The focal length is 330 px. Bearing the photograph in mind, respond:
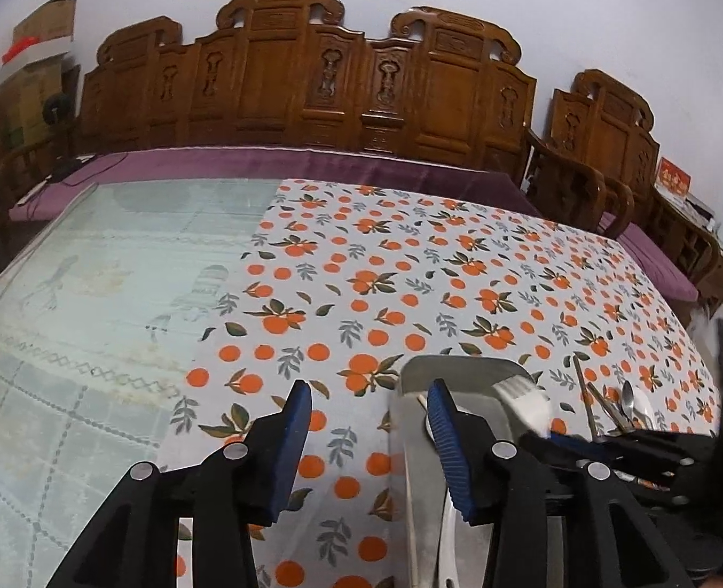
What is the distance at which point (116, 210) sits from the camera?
19.80 inches

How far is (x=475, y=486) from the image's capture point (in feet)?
0.208

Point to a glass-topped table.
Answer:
(103,290)

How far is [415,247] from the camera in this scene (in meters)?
0.485

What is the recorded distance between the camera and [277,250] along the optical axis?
0.438 metres

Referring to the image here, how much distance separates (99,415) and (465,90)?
4.581 feet

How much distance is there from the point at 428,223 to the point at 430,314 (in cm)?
22.8

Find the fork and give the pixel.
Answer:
[523,401]

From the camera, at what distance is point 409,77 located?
104.6 cm

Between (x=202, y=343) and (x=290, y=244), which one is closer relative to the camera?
(x=202, y=343)

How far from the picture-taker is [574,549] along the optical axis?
4.1 cm

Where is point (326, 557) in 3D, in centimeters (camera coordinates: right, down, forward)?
(-2.6, 18.5, 17.7)

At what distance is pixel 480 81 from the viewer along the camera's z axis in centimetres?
103.3

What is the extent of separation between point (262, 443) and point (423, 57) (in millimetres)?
1347

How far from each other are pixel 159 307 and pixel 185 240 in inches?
5.66

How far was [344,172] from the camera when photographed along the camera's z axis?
0.978 meters

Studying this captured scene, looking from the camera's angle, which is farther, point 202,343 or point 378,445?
point 202,343

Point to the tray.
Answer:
(417, 477)

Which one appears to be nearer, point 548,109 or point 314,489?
point 314,489

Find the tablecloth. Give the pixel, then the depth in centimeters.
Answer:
[424, 274], 43.6 centimeters

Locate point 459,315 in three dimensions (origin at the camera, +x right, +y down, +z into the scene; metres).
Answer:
(0.118, 0.026, 0.383)
